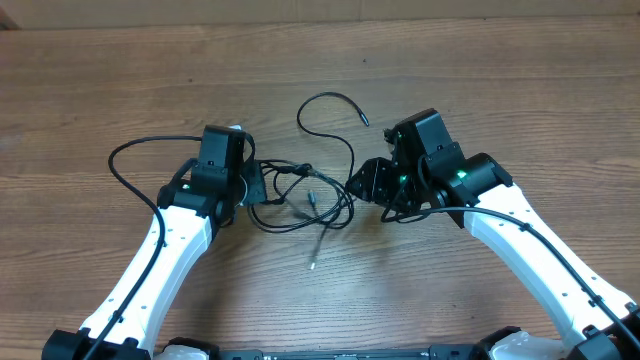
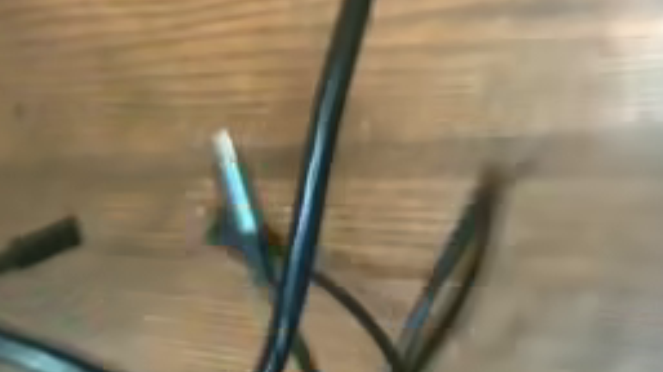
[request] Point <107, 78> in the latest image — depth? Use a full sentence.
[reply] As far as I can tell, point <107, 78> in the latest image is 303 millimeters from the camera.
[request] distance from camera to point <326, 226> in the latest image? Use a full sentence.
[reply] The camera depth at point <326, 226> in the latest image is 264 millimeters.
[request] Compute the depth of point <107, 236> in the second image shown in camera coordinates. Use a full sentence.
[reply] Point <107, 236> in the second image shown is at a depth of 316 millimeters.
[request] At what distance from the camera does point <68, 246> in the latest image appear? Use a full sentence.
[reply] The depth of point <68, 246> in the latest image is 329 millimeters.
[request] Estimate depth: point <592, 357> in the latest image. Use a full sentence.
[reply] Point <592, 357> in the latest image is at a depth of 226 millimeters.
